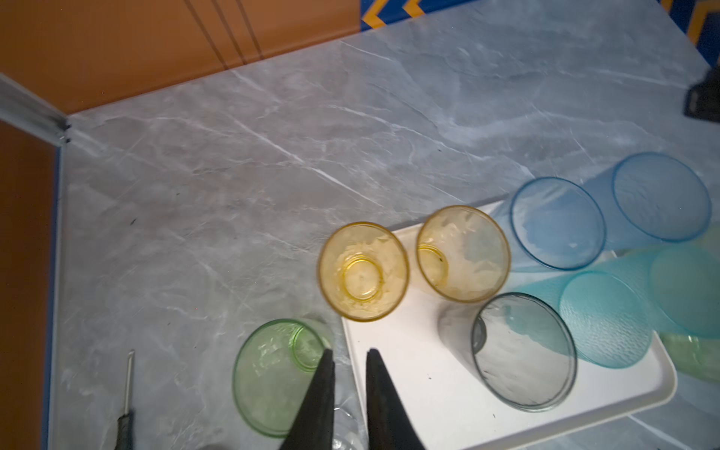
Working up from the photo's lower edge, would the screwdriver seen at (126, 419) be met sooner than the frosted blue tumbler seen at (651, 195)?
Yes
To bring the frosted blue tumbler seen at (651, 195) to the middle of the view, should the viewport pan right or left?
Right
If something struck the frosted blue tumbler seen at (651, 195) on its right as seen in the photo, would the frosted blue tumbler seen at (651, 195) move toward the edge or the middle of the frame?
The middle
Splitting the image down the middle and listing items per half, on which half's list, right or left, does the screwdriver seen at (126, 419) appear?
Left
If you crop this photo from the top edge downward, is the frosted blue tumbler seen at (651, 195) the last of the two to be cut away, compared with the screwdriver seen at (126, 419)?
No
